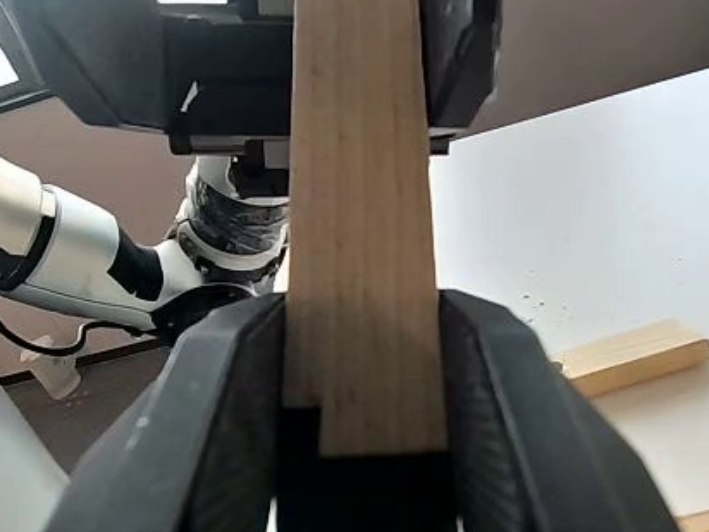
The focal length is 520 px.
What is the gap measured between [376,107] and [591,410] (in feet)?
0.239

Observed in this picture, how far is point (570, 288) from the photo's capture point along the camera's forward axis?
457 mm

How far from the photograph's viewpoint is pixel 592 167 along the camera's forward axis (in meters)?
0.631

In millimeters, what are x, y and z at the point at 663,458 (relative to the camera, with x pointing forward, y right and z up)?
(300, 184, -115)

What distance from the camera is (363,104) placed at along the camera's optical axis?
0.110 metres

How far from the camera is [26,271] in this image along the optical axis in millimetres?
329

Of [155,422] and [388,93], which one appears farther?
[388,93]

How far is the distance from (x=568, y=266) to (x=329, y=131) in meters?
0.430

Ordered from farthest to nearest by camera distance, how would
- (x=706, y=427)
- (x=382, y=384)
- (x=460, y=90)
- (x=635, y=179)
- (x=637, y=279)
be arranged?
(x=635, y=179) > (x=637, y=279) > (x=706, y=427) > (x=460, y=90) > (x=382, y=384)

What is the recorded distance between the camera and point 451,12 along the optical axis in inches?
4.52

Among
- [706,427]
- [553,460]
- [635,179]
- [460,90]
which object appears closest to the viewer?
[553,460]

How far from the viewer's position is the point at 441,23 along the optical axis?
11.9 centimetres

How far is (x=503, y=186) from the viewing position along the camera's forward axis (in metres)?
0.660

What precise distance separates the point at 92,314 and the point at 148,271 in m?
0.046

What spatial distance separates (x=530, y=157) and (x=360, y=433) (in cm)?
68.9

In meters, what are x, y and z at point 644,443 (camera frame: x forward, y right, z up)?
(0.313, 0.179, -0.109)

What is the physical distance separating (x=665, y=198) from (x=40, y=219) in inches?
21.77

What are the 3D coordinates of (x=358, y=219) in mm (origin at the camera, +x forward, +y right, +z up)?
(101, 1, 9)

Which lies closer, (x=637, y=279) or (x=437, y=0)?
(x=437, y=0)

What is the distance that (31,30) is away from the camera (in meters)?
0.143

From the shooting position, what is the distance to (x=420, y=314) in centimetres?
9.4

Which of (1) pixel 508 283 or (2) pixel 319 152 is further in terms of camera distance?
(1) pixel 508 283

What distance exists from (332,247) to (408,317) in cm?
2.0
